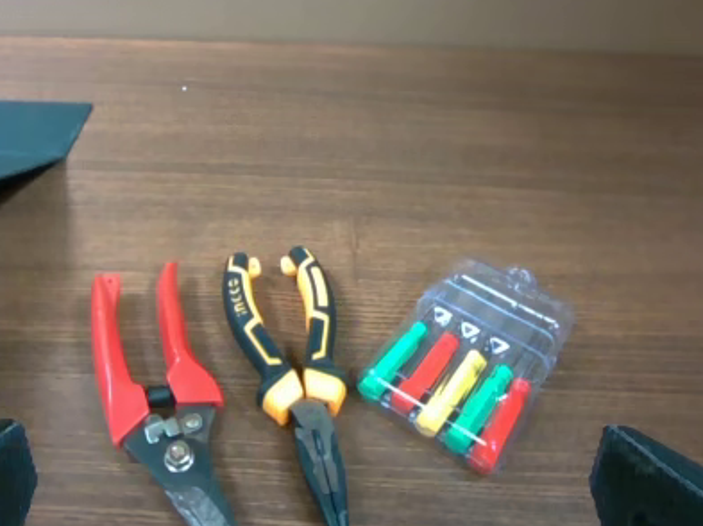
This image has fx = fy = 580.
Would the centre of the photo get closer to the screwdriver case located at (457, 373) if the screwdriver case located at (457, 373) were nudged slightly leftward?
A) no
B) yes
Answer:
B
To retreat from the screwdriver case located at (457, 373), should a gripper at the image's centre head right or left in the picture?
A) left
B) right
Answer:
A
